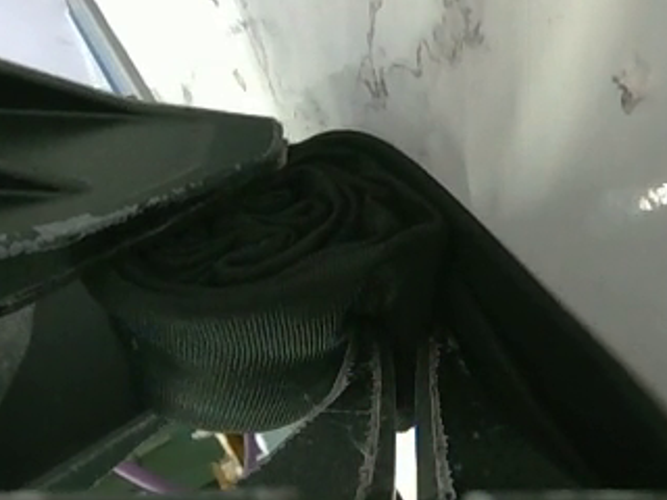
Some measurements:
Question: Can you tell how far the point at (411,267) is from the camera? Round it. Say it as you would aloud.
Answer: thirteen centimetres

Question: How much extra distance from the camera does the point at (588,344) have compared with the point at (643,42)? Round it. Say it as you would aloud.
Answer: three centimetres

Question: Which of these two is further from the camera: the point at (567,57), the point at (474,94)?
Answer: the point at (474,94)

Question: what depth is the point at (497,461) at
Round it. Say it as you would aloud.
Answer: eight centimetres

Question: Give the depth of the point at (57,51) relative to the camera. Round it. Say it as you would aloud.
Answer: seventy-two centimetres

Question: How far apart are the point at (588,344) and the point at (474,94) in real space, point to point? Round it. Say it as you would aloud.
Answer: four centimetres

